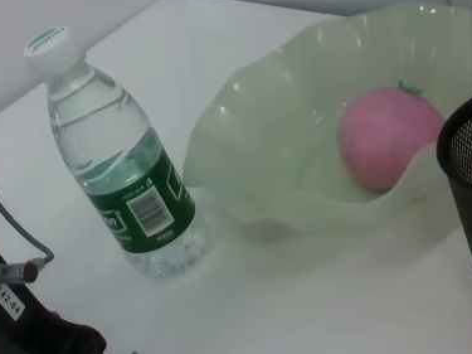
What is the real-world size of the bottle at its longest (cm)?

approx. 17.8 centimeters

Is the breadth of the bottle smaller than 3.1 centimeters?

no

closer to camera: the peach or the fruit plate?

the peach

